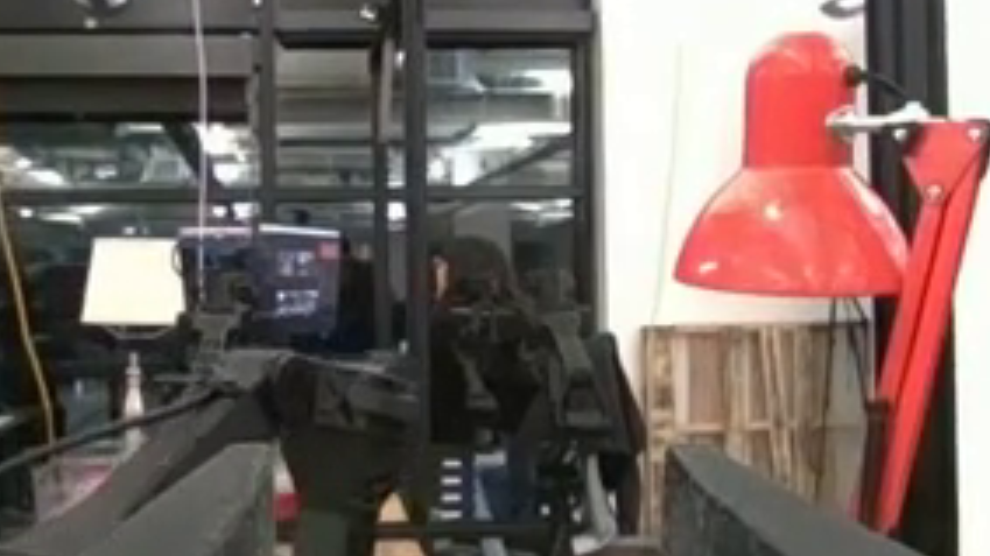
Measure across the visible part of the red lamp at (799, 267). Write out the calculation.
Actual span ≈ 13.4 cm
Opposite edges: (687, 238), (950, 308)
Apparent span = √((950 - 687)² + (308 - 238)²) = 272 px
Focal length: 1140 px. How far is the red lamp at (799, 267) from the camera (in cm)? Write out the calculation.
Distance from the camera = focal length × actual span / apparent span = 1140 × 13.4 / 272 = 56.2 cm
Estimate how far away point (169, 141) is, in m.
5.093
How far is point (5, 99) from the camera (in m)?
5.035
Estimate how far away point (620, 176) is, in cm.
511.6
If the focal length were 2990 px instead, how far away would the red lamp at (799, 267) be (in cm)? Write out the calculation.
Distance from the camera = focal length × actual span / apparent span = 2990 × 13.4 / 272 = 147.3 cm
